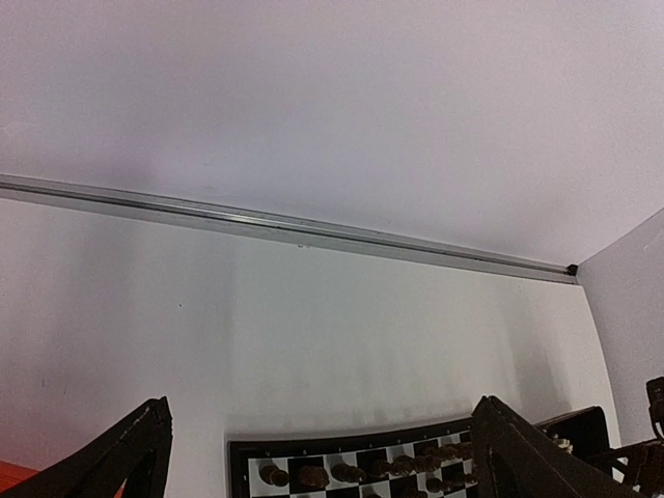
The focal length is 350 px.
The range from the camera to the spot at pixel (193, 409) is 10.1 inches.
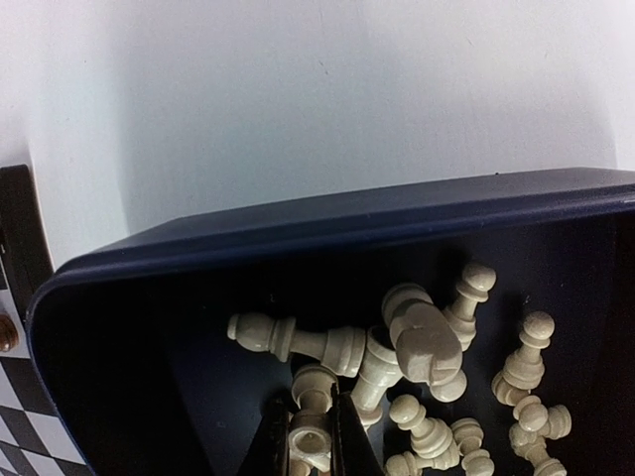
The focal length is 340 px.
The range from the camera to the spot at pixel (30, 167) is 4.1 inches.
